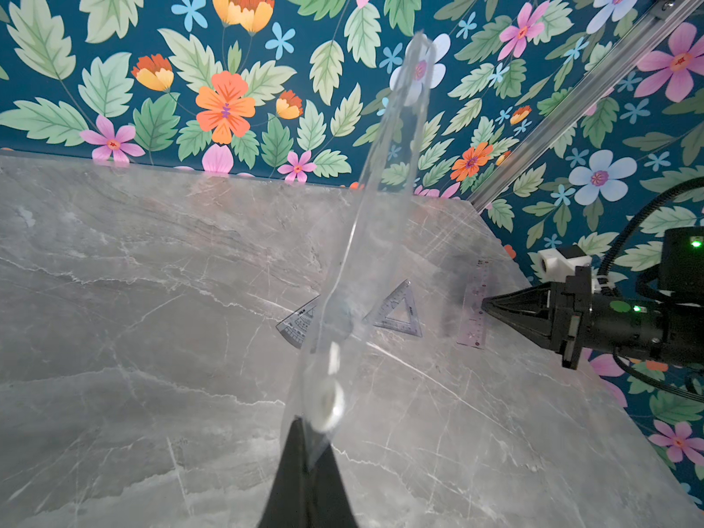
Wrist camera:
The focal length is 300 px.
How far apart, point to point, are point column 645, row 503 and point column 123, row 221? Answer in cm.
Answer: approx. 69.8 cm
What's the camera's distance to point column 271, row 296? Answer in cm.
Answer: approx. 31.7 cm
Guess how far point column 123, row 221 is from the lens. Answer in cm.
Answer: approx. 27.8 cm
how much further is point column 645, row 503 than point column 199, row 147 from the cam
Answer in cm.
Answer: approx. 5.6 cm
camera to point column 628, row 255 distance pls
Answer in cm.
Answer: approx. 57.0 cm
